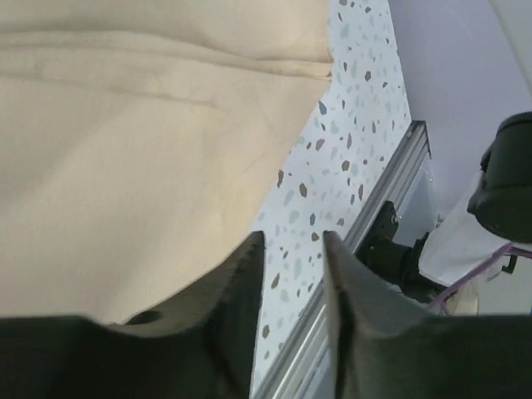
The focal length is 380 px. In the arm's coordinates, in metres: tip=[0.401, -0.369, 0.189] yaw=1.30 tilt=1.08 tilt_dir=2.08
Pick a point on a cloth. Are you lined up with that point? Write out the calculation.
Cloth: at (166, 62)
Going straight down, the gripper lands at: (130, 191)
Error right in the image ≈ 0.029 m
Error up in the image ≈ 0.075 m
Image right, in the arm's axes = (cos(yaw), sin(yaw)) = (cos(1.30), sin(1.30)) = (0.267, 0.964)
Image up, in the arm's axes = (-sin(yaw), cos(yaw)) = (-0.964, 0.267)
Move = error right × image right + error up × image up = 0.029 × (0.267, 0.964) + 0.075 × (-0.964, 0.267) = (-0.065, 0.048) m
Goal = tip + move = (0.401, -0.369) + (-0.065, 0.048) = (0.336, -0.321) m
Distance to move = √((-0.065)² + 0.048²) = 0.081 m
Lined up (within 0.02 m)? 0.081 ≥ 0.02, so no
